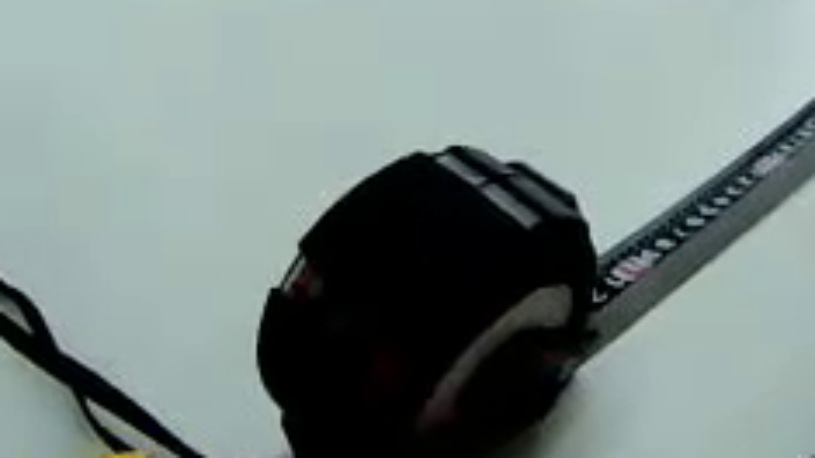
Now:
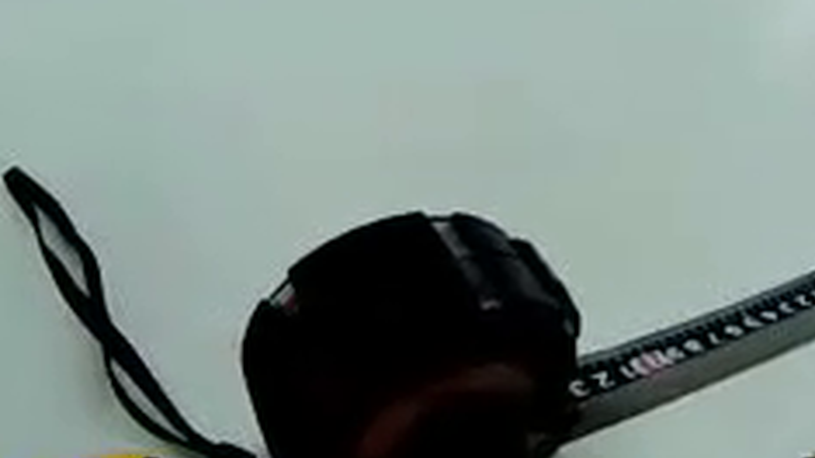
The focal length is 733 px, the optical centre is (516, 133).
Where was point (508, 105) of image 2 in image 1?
[399, 55]
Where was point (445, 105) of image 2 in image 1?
[337, 66]
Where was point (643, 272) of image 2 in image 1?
[586, 186]
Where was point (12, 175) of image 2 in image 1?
out of view
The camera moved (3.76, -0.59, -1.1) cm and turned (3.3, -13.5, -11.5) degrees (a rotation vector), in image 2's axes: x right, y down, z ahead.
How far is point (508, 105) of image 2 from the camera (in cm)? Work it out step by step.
Match in image 1: (399, 55)
Lens distortion: small
Corrected for the turn = (399, 55) rotated by (-3.3, 13.5, 11.5) degrees = (585, 94)
Shift in x = 585 - 508 = 77 px
Pixels from centre = 585 - 516 = 69 px
Depth = (focal length * move right - pixels from centre * move ahead) / shift = (733 * 3.76 - 69 * (-1.1)) / 77 = (2756.08 - (-75.9)) / 77 = 2831.98 / 77 = 36.8 cm
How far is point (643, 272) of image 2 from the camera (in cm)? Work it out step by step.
Match in image 1: (586, 186)
Lens distortion: small
Corrected for the turn = (586, 186) rotated by (-3.3, 13.5, 11.5) degrees = (750, 264)
Shift in x = 750 - 643 = 107 px
Pixels from centre = 750 - 516 = 234 px
Depth = (focal length * move right - pixels from centre * move ahead) / shift = (733 * 3.76 - 234 * (-1.1)) / 107 = (2756.08 - (-257.4)) / 107 = 3013.48 / 107 = 28.2 cm
